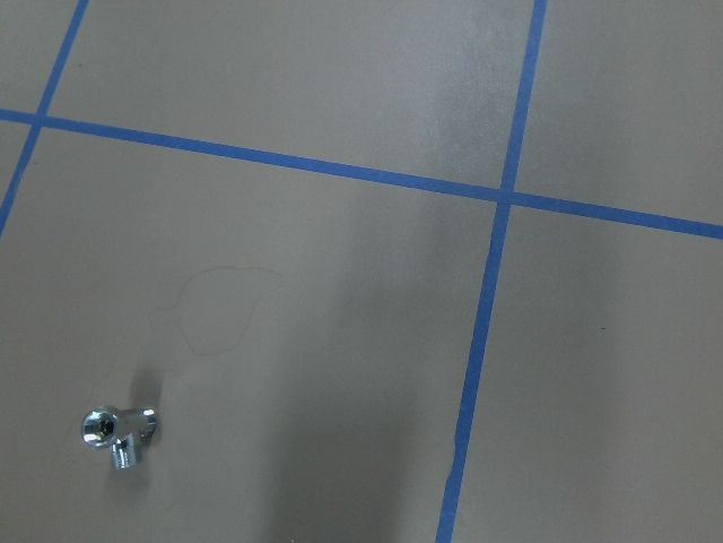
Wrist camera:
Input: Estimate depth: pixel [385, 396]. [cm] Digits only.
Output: 37.1
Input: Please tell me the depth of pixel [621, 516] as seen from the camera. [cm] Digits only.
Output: 33.8
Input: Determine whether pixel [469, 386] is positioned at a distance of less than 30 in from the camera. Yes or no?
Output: yes
